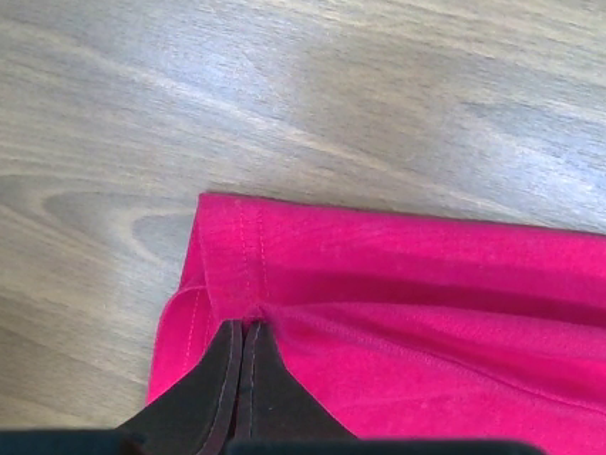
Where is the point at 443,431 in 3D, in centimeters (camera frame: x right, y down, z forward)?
(5.5, 8.0, 21.7)

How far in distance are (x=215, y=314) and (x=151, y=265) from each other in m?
0.03

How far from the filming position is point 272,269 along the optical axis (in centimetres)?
20.2

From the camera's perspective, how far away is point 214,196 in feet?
0.67

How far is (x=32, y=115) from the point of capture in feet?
0.67

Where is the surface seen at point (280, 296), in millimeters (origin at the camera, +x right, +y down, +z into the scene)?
(-8, 26, 204)

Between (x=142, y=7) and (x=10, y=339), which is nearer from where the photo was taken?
(x=142, y=7)

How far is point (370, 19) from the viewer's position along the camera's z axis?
0.19 meters

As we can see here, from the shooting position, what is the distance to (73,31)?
0.20 m

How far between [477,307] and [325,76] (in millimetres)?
99

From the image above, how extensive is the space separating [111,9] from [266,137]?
6.9 centimetres

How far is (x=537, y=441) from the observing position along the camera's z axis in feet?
0.71

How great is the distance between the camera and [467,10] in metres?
0.19

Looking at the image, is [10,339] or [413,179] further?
[10,339]

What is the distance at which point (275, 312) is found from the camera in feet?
0.67

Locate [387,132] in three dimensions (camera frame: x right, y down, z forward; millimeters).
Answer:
(29, -33, 198)

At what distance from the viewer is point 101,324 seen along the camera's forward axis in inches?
8.64

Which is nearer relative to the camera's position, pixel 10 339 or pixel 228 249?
pixel 228 249

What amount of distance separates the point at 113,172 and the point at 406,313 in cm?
12.0

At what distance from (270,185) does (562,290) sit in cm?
11.0
